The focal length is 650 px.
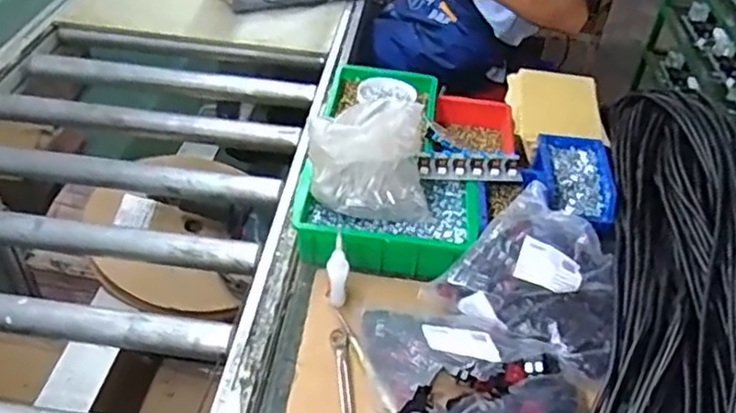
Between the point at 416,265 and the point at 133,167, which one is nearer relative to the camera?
the point at 416,265

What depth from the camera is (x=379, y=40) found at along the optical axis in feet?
5.733

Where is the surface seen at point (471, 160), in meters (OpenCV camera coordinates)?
(0.156, -0.070, 0.980)

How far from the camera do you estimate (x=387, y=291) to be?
0.866 metres

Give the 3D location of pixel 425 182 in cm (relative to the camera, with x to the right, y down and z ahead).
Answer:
(8.7, -3.7, 98.1)

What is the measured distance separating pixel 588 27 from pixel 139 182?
206.3cm

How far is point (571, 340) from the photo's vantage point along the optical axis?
799 mm

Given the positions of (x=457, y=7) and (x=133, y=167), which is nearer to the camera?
(x=133, y=167)

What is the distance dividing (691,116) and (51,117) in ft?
3.805

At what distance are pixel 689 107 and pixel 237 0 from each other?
0.995 metres

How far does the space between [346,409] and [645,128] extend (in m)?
0.744

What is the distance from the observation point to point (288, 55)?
1.417m

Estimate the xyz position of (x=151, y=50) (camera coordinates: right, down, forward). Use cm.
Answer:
(-47.7, -34.2, 142.2)

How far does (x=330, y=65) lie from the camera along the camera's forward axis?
139.4cm

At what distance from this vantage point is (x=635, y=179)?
3.451ft

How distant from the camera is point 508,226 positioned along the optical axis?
2.850 ft

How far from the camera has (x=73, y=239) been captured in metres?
0.982

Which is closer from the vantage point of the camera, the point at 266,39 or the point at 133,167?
the point at 133,167

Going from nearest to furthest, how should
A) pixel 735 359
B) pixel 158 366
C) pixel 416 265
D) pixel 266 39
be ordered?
pixel 735 359 < pixel 416 265 < pixel 158 366 < pixel 266 39

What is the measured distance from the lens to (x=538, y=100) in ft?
3.815

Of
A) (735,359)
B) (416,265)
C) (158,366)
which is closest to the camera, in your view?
(735,359)

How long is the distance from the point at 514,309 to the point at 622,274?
6.54 inches

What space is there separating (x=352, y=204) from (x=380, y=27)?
39.02 inches
